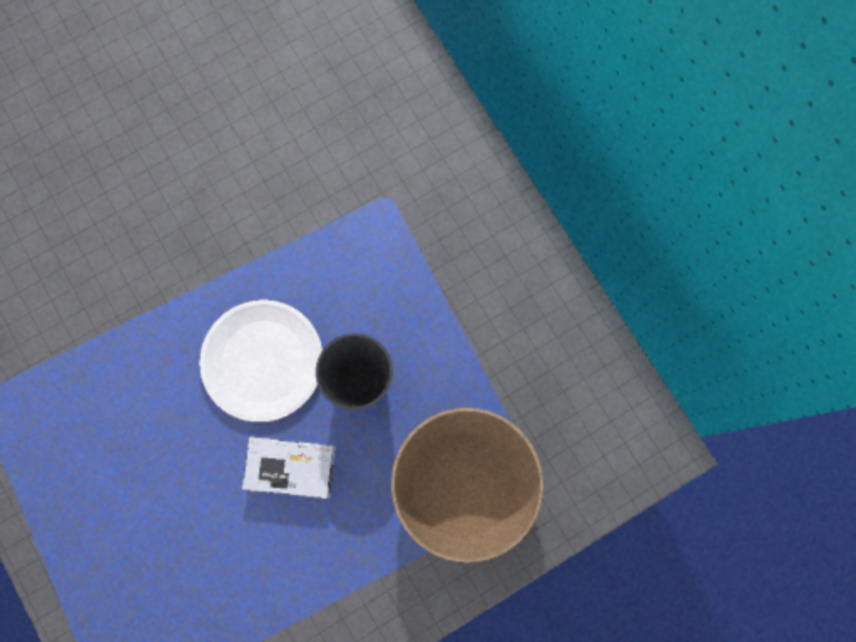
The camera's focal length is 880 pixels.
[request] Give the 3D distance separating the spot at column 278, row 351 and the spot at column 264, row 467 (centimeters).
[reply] 13cm
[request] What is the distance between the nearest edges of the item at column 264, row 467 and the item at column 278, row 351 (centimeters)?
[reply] 2cm
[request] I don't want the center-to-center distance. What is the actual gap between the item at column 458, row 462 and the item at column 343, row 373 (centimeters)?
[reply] 4cm
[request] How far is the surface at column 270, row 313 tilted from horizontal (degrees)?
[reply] 32 degrees
